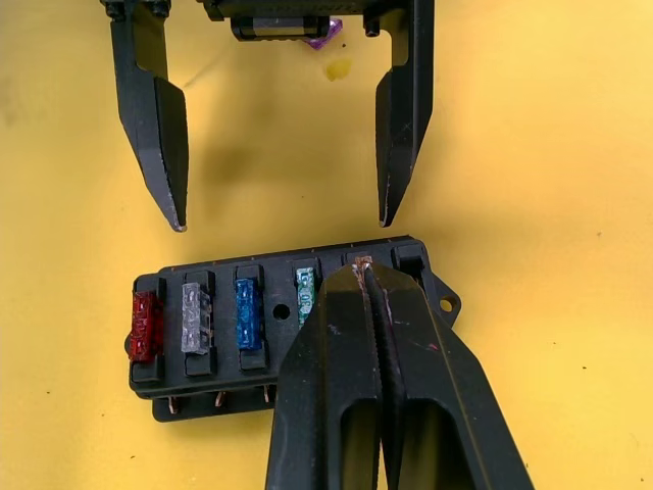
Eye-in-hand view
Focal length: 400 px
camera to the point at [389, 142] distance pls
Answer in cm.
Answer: 13.1
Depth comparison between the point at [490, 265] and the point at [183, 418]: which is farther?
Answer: point at [490, 265]
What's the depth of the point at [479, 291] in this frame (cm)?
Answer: 14.1
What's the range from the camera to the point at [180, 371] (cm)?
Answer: 11.2
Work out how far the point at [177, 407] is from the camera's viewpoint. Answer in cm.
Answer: 12.1
